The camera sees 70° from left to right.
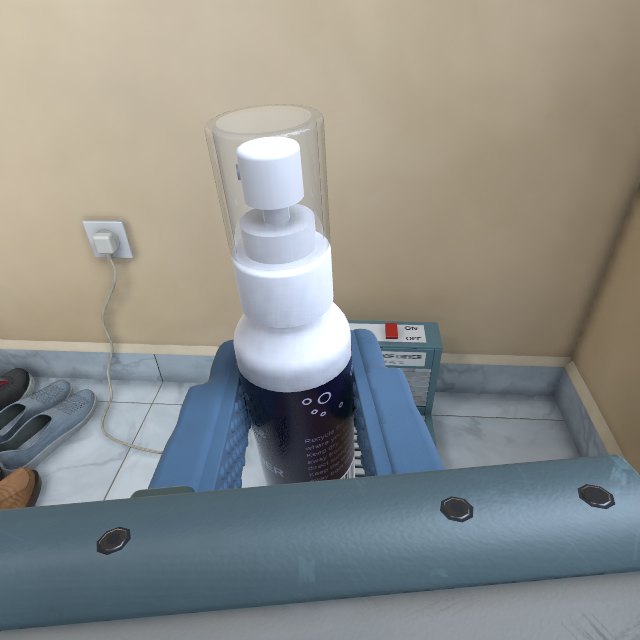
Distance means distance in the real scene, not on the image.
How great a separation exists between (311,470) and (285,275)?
69mm

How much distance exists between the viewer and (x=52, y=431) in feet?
3.281

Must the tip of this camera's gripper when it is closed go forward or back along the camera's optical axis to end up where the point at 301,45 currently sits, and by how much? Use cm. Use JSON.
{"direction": "forward", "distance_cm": 55.2}

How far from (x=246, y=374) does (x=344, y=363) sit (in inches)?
1.05

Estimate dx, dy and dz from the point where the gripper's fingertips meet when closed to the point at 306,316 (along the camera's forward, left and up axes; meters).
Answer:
(-0.052, -0.004, 0.015)

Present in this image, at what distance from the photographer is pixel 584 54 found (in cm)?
69.2

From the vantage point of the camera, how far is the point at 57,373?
1.191 meters

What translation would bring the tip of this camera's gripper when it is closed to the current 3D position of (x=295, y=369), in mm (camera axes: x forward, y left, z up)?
(-47, -1, 1)

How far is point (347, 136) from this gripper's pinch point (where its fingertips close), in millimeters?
712

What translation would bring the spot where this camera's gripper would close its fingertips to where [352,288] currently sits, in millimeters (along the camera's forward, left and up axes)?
(813, -77, 81)

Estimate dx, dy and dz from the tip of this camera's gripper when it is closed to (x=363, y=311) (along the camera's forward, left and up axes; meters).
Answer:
(0.847, -0.103, 0.033)

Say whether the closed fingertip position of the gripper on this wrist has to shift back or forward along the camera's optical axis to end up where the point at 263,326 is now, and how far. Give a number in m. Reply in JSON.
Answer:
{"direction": "back", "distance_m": 0.047}

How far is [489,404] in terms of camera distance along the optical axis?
1085 mm

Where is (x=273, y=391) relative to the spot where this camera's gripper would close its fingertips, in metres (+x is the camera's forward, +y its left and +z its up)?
(-0.043, 0.005, -0.005)

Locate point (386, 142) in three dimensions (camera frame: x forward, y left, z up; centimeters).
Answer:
(79.2, -11.5, 30.7)

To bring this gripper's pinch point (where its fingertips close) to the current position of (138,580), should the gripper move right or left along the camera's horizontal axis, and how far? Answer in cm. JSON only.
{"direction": "left", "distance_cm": 1.7}

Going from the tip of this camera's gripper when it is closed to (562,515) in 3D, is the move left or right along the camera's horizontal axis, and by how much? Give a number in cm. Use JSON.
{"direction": "right", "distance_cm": 4.2}

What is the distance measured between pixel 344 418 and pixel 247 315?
0.149 ft

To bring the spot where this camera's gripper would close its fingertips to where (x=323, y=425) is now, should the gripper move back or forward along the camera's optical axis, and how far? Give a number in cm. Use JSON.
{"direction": "back", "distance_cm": 3.2}

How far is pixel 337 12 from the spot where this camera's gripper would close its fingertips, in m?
0.706
